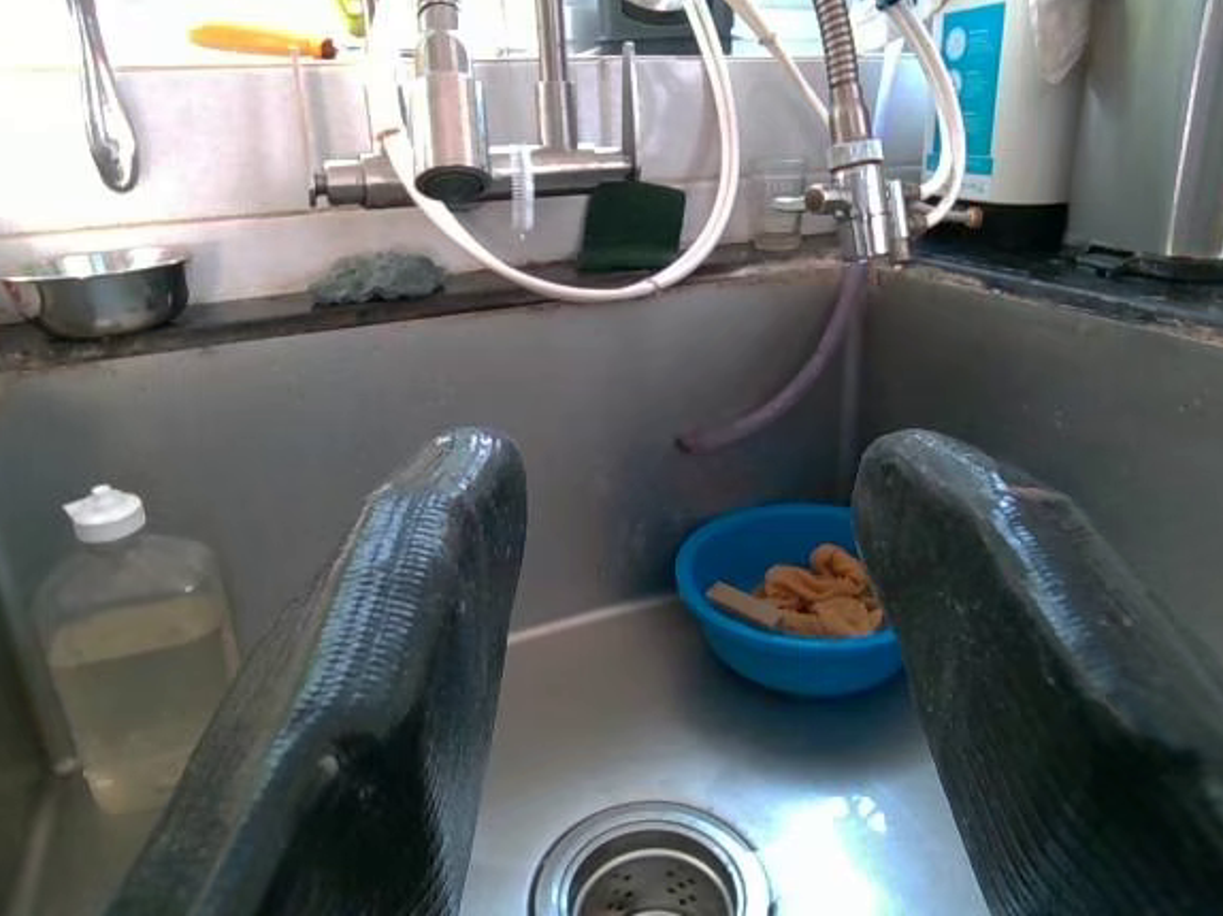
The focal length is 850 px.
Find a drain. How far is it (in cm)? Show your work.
Position in the image: (644, 857)
Edges: (544, 859), (757, 859)
Span in the image = 757 − 544 = 213 px
True span ≈ 10.0 cm
Depth = focal length × true span / span in the image = 850 × 10.0 / 213 = 39.9 cm
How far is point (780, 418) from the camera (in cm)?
58.3
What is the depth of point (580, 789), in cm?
44.2
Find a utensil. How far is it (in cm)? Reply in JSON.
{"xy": [109, 128], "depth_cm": 43.4}
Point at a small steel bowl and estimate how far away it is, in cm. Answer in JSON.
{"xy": [82, 297], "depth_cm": 39.3}
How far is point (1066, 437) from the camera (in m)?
0.440
